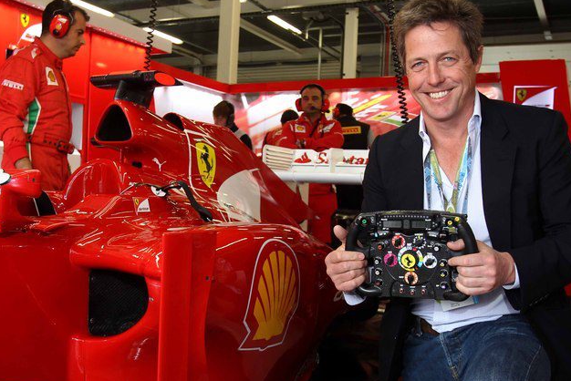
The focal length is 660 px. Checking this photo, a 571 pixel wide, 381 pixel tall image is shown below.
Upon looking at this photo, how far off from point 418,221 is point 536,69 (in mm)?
5097

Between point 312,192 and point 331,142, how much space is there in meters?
0.46

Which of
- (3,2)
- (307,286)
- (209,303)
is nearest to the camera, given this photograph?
(209,303)

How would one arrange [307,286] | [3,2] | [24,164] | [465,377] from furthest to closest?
1. [3,2]
2. [24,164]
3. [307,286]
4. [465,377]

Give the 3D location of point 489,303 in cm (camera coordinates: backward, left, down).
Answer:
(-155, -48, 26)

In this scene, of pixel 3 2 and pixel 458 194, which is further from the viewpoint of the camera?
pixel 3 2

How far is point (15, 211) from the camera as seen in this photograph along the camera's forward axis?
5.09 feet

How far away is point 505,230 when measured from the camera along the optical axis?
1535mm

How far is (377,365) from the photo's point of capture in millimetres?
2798

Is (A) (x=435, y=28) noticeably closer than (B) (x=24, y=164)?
Yes

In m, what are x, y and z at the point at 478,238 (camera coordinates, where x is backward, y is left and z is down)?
(-1.60, -0.47, 0.12)

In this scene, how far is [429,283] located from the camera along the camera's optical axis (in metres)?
1.39

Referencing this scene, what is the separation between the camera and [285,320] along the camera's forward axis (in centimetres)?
214

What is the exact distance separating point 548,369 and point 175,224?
44.1 inches

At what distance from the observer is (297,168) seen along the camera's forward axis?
12.9ft

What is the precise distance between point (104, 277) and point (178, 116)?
1.13 metres

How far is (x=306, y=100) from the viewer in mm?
5456

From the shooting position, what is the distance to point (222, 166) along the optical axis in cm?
286

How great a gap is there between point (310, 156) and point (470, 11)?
2.38 m

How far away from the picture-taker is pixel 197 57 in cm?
2086

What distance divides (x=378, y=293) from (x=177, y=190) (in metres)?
1.20

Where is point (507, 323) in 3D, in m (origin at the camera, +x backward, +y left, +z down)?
(-1.52, -0.51, 0.31)

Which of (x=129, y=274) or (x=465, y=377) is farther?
(x=129, y=274)
